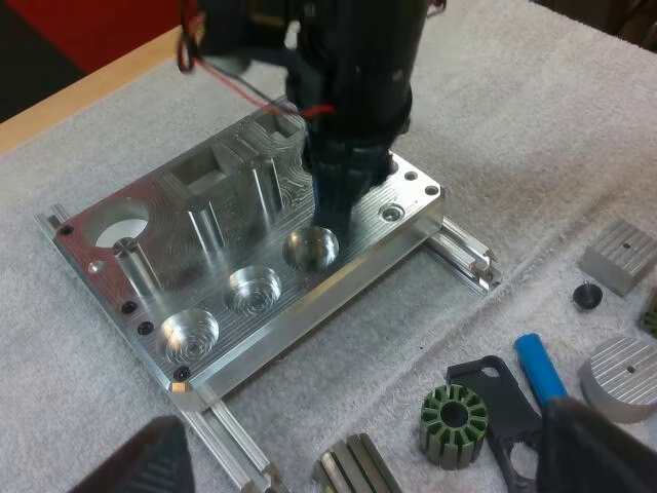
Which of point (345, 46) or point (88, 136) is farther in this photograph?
point (88, 136)

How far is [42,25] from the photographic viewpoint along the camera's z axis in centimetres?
90.3

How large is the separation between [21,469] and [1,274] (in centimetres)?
17.3

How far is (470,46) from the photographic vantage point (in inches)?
25.45

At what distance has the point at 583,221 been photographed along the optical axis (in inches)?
19.53

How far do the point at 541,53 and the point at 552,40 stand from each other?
0.087ft

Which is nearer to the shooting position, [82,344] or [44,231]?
[82,344]

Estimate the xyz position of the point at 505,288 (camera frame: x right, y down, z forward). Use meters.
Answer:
(0.121, 0.022, 0.462)

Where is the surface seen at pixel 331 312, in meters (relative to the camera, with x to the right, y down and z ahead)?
(-0.008, 0.038, 0.437)

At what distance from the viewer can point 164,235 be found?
447 mm

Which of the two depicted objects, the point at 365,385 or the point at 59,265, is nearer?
the point at 365,385

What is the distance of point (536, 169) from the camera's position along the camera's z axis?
0.534 m

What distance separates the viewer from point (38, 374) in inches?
17.63

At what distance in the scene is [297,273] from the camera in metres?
0.420

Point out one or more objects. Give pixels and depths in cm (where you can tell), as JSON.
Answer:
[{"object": "fixture", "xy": [246, 256], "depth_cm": 43.2}, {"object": "green-and-dark striped ring", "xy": [454, 417]}]

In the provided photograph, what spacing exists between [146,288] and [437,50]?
0.401 m

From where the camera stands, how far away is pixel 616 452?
78 millimetres

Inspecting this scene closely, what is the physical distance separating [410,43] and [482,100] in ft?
1.060
